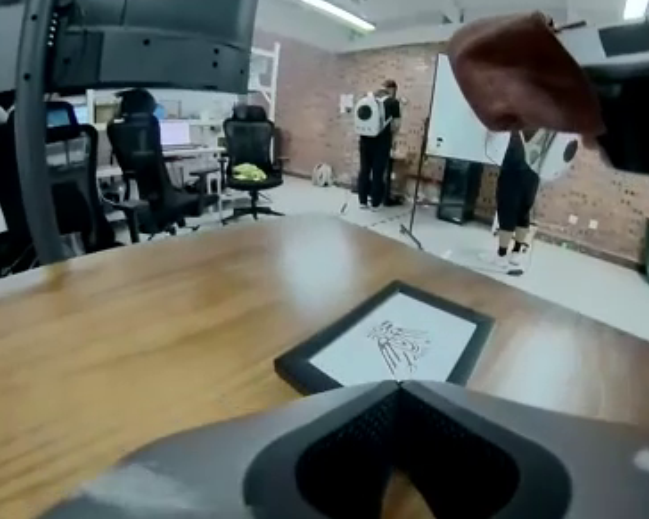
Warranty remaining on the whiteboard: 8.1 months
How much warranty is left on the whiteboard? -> The whiteboard has 8.1 months of warranty left.
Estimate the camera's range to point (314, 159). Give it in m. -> Approx. 4.78 m
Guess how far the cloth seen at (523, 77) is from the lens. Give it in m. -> Approx. 0.10 m
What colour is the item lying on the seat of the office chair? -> Yellow-green
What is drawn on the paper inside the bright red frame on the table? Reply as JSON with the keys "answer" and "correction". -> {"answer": "a line drawing in dark strokes", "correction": "the frame is black, not bright red"}
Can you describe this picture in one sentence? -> A framed line drawing lies on a wooden table in front of a gripper, with office chairs, desks, a whiteboard and two standing people in the room behind it.
